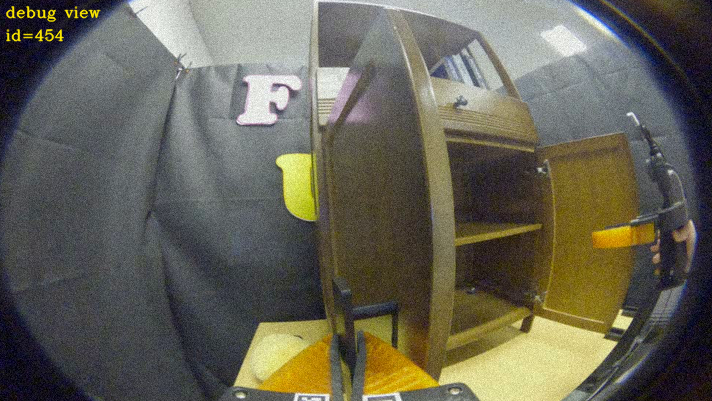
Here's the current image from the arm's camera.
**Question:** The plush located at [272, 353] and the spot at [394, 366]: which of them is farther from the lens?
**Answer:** plush located at [272, 353]

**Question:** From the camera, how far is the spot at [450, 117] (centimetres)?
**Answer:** 42.8

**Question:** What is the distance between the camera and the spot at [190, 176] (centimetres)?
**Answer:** 75.1

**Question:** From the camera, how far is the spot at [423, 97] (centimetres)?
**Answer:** 13.2

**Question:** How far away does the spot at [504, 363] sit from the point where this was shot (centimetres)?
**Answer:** 38.5

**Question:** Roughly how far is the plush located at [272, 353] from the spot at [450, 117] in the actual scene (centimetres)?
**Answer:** 70.6

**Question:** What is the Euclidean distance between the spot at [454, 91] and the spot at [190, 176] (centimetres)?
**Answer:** 93.3

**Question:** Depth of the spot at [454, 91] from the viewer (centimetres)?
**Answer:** 44.2

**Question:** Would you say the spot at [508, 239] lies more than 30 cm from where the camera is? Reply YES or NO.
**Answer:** YES

